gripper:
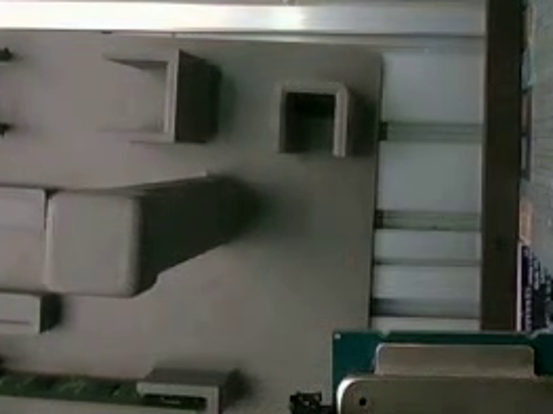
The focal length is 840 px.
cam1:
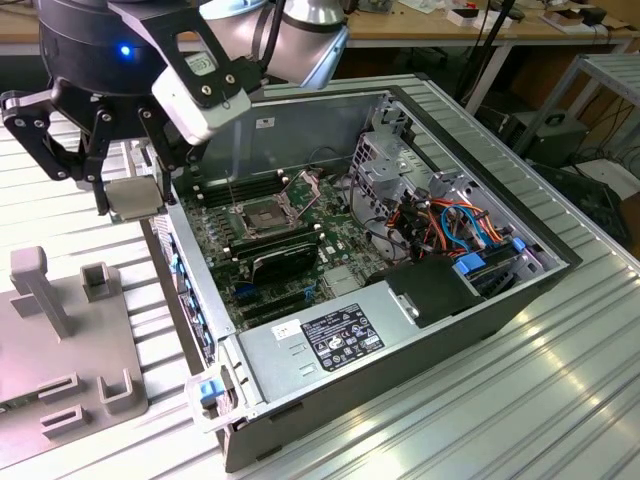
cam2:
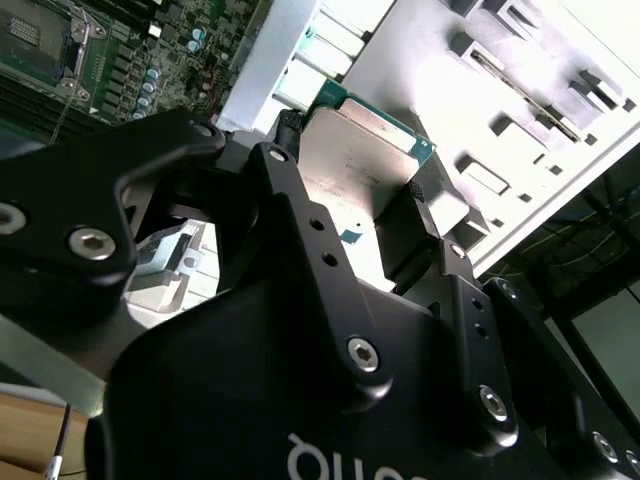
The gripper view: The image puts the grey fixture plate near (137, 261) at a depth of 0.246 m.
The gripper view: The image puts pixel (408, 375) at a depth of 0.151 m.
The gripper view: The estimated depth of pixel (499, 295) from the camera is 0.348 m.
